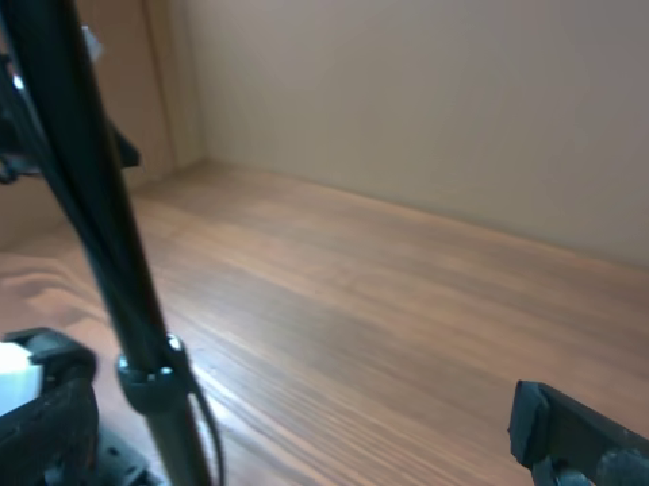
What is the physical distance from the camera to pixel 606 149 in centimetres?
74.8

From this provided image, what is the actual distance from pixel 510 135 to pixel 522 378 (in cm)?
45.1

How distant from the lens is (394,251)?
2.789ft

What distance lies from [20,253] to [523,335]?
928 mm

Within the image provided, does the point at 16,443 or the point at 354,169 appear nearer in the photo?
the point at 16,443

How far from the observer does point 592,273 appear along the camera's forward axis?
78.9 cm

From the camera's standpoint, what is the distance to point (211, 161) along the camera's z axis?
1247 mm

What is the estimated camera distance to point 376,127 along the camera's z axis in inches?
37.74

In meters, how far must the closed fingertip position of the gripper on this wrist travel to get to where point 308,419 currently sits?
0.480

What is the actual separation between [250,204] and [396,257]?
1.233 ft

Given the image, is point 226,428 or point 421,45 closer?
point 226,428

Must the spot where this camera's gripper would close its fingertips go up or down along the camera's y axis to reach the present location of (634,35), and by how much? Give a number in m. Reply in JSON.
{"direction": "up", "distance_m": 0.343}

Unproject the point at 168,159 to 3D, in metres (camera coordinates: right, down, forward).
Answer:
(-0.423, -0.225, 1.172)

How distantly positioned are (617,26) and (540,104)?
0.149 metres

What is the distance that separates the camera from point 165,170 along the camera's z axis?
1.173m

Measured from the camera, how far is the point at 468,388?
58.0 cm

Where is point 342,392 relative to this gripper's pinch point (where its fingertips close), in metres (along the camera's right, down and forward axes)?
(0.027, 0.160, 0.477)

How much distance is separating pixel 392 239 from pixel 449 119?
0.260 m

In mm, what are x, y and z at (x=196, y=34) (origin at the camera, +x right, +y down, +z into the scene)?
(-325, -531, 1097)

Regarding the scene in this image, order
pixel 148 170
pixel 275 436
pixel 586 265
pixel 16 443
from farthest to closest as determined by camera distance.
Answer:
pixel 148 170
pixel 586 265
pixel 275 436
pixel 16 443

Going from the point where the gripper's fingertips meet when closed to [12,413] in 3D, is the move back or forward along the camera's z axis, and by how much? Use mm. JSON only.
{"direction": "back", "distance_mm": 23}

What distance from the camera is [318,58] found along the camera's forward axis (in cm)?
95.1

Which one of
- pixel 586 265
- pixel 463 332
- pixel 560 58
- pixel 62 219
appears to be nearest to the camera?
pixel 463 332

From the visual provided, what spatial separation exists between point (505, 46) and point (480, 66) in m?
0.050

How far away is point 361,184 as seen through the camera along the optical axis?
1048 millimetres

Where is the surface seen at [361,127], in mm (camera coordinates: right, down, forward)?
(82, -257, 977)

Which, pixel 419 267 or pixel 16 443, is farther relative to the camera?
pixel 419 267
